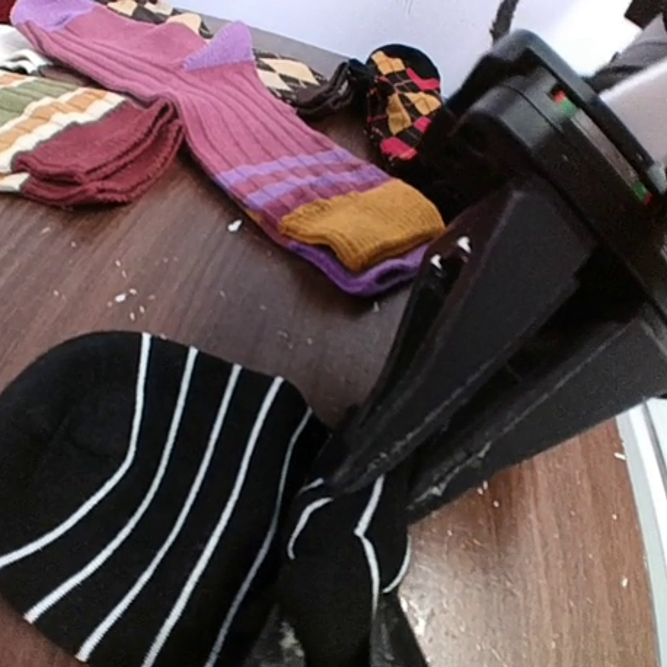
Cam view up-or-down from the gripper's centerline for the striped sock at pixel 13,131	up
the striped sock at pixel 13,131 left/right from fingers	left by 14.3 cm
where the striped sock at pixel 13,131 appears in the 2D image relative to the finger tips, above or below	above
